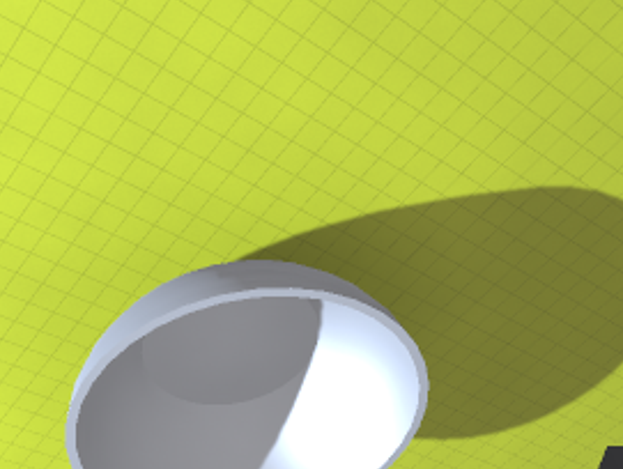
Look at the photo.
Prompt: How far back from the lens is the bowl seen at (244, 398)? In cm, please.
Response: 34.3 cm

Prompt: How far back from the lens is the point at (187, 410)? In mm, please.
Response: 337 mm

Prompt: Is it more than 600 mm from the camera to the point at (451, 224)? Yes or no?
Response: no

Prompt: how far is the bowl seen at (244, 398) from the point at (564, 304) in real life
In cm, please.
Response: 12.0 cm

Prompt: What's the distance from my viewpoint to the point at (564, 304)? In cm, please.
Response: 35.5 cm

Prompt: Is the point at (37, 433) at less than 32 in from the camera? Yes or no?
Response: yes

